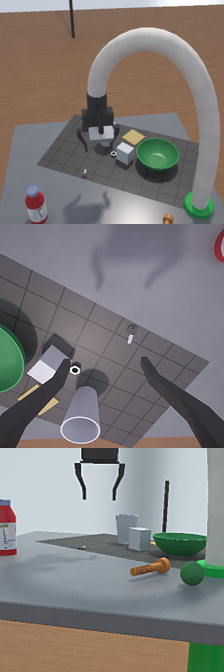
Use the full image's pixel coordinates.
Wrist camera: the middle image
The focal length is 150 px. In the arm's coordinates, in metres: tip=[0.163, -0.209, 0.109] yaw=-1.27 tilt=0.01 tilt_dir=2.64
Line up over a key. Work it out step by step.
Key: at (131, 333)
Going straight down, the gripper lands at: (105, 323)
Error right in the picture: about 0.050 m
Error up in the picture: about -0.019 m
Picture right, in the arm's axes = (cos(yaw), sin(yaw)) = (cos(-1.27), sin(-1.27)) = (0.296, -0.955)
Picture up, in the arm's axes = (-sin(yaw), cos(yaw)) = (0.955, 0.296)
Move = error right * picture right + error up * picture up = 0.050 * (0.296, -0.955) + (-0.019) * (0.955, 0.296) = (-0.003, -0.053) m
Target = tip + move = (0.163, -0.209) + (-0.003, -0.053) = (0.160, -0.262) m
Distance to move = sqrt((-0.003)^2 + (-0.053)^2) = 0.053 m
Already lined up (within 0.02 m)? 0.053 >= 0.02, so no
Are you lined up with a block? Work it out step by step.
Block: at (47, 365)
Going straight down, the gripper lands at: (105, 323)
Error right in the picture: about -0.097 m
Error up in the picture: about -0.052 m
Picture right, in the arm's axes = (cos(yaw), sin(yaw)) = (cos(-1.27), sin(-1.27)) = (0.296, -0.955)
Picture up, in the arm's axes = (-sin(yaw), cos(yaw)) = (0.955, 0.296)
Move = error right * picture right + error up * picture up = -0.097 * (0.296, -0.955) + (-0.052) * (0.955, 0.296) = (-0.078, 0.077) m
Target = tip + move = (0.163, -0.209) + (-0.078, 0.077) = (0.085, -0.132) m
Distance to move = sqrt((-0.078)^2 + 0.077^2) = 0.110 m
Lined up (within 0.02 m)? 0.110 >= 0.02, so no
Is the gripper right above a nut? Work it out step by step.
Nut: at (74, 371)
Going straight down, the gripper lands at: (105, 323)
Error right in the picture: about -0.067 m
Error up in the picture: about -0.102 m
Picture right, in the arm's axes = (cos(yaw), sin(yaw)) = (cos(-1.27), sin(-1.27)) = (0.296, -0.955)
Picture up, in the arm's axes = (-sin(yaw), cos(yaw)) = (0.955, 0.296)
Move = error right * picture right + error up * picture up = -0.067 * (0.296, -0.955) + (-0.102) * (0.955, 0.296) = (-0.117, 0.034) m
Target = tip + move = (0.163, -0.209) + (-0.117, 0.034) = (0.046, -0.175) m
Distance to move = sqrt((-0.117)^2 + 0.034^2) = 0.122 m
Lined up (within 0.02 m)? 0.122 >= 0.02, so no
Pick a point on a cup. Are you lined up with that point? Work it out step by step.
Cup: at (82, 409)
Going straight down, the gripper lands at: (105, 323)
Error right in the picture: about -0.044 m
Error up in the picture: about -0.137 m
Picture right, in the arm's axes = (cos(yaw), sin(yaw)) = (cos(-1.27), sin(-1.27)) = (0.296, -0.955)
Picture up, in the arm's axes = (-sin(yaw), cos(yaw)) = (0.955, 0.296)
Move = error right * picture right + error up * picture up = -0.044 * (0.296, -0.955) + (-0.137) * (0.955, 0.296) = (-0.144, 0.001) m
Target = tip + move = (0.163, -0.209) + (-0.144, 0.001) = (0.019, -0.208) m
Distance to move = sqrt((-0.144)^2 + 0.001^2) = 0.144 m
Lined up (within 0.02 m)? 0.144 >= 0.02, so no
